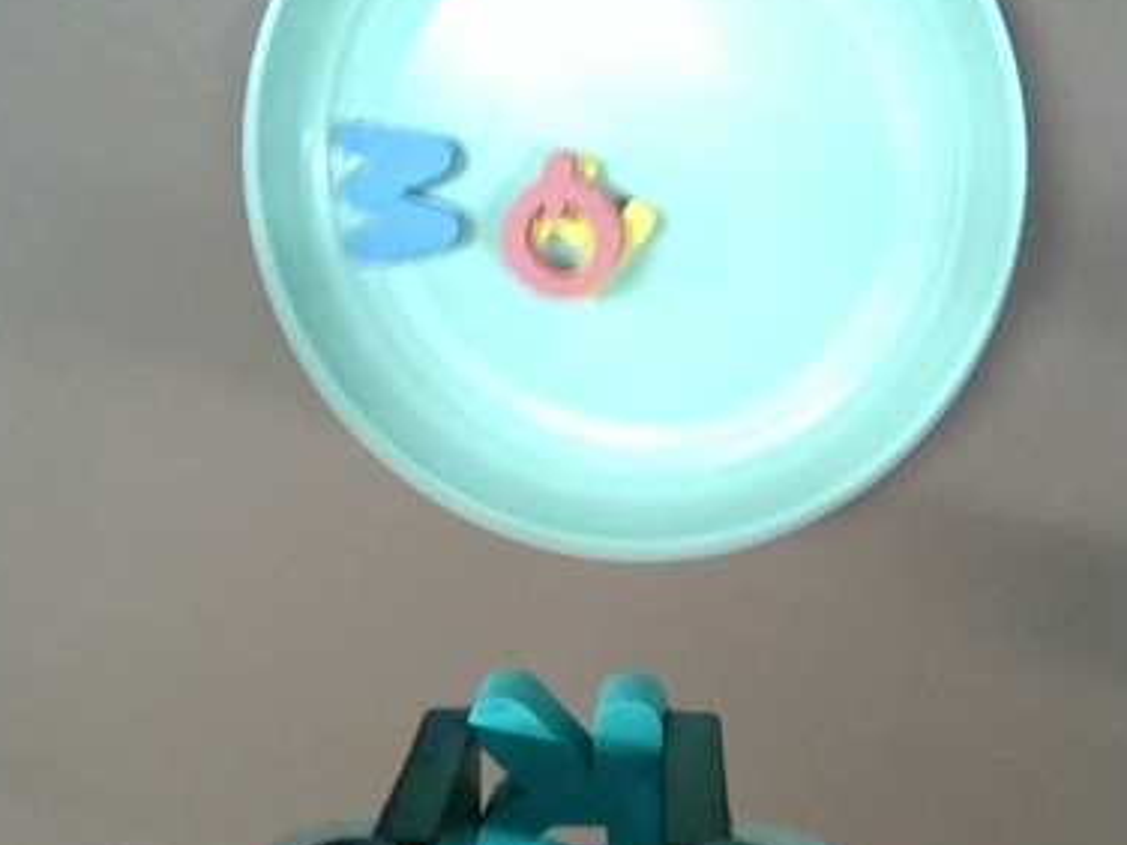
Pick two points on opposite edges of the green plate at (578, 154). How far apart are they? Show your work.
Real size ≈ 19.6 cm
Edges: (247, 154), (1023, 154)
Size in pixels = 1023 - 247 = 776 px
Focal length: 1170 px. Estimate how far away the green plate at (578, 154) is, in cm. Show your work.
Distance = focal length * real size / size in pixels = 1170 * 19.6 / 776 = 29.6 cm
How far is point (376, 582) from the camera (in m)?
0.362
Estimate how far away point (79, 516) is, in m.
0.375
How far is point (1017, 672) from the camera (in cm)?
33.1
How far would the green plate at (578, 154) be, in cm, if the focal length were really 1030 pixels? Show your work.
Distance = focal length * real size / size in pixels = 1030 * 19.6 / 776 = 26.0 cm
